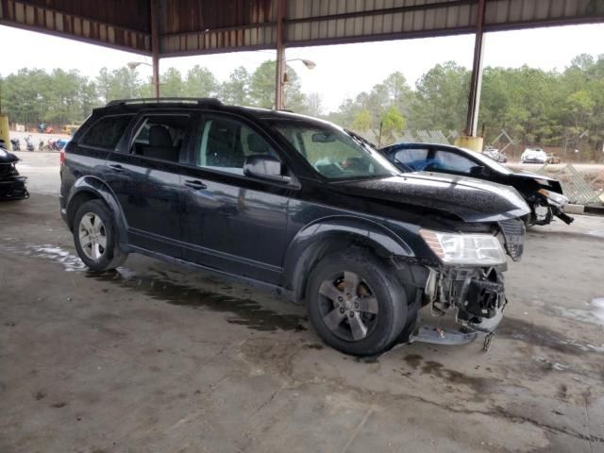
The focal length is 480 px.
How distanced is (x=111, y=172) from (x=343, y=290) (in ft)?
8.80

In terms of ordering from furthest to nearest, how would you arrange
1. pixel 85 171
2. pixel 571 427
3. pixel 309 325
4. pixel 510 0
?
pixel 510 0 > pixel 85 171 > pixel 309 325 > pixel 571 427

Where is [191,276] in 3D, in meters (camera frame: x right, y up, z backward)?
(-1.19, -0.54, -5.09)

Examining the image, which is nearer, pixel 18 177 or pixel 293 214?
pixel 293 214

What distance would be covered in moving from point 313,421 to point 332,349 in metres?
0.89

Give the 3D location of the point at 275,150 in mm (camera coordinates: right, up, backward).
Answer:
(-209, 592, -3705)

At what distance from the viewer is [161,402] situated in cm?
273

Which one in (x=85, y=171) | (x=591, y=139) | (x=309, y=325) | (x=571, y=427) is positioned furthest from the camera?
(x=591, y=139)

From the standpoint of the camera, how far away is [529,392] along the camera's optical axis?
304 centimetres

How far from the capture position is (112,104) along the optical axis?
16.3 ft

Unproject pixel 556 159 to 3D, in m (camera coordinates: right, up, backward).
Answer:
(12.35, 3.23, -23.11)

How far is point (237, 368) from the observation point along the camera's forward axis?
3.16 m

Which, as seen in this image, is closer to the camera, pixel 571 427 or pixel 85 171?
pixel 571 427

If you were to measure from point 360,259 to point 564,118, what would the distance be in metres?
45.3

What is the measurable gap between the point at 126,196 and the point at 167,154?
660mm

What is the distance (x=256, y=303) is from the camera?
173 inches

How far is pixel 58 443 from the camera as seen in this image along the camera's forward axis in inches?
92.6

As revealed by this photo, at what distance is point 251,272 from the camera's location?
3807 millimetres

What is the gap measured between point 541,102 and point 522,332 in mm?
44947

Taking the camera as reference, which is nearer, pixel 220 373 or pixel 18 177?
pixel 220 373

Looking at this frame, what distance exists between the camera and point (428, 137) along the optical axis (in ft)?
51.7

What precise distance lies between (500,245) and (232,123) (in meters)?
2.30

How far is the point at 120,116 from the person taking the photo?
4801mm
